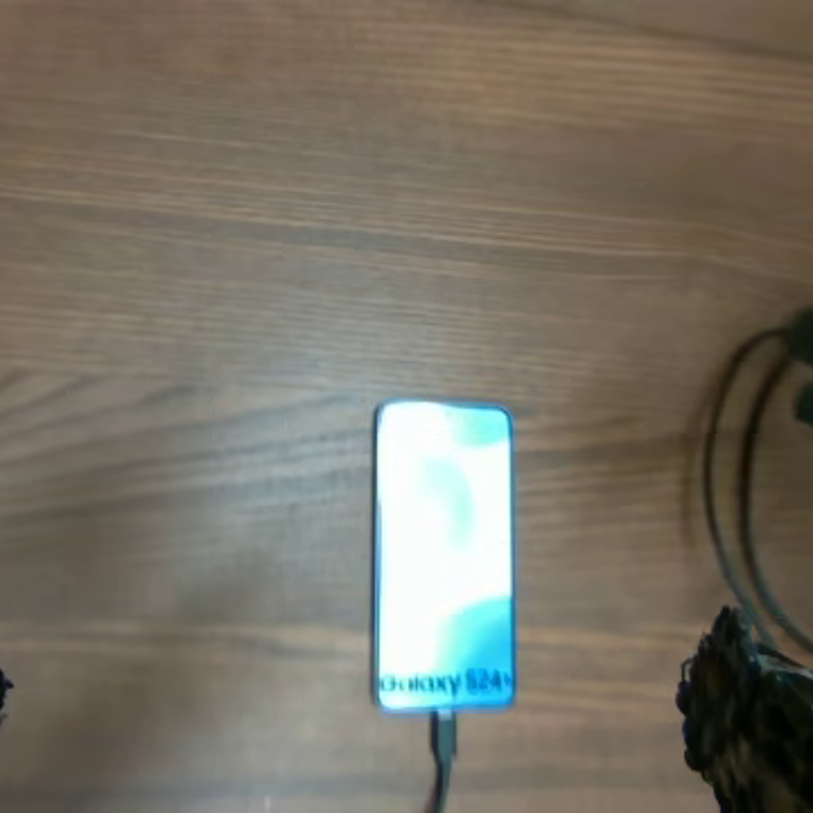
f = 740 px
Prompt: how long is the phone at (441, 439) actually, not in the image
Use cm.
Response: Roughly 15.7 centimetres

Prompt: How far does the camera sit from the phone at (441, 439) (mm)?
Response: Roughly 392 millimetres

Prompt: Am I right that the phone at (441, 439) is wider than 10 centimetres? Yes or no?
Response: No

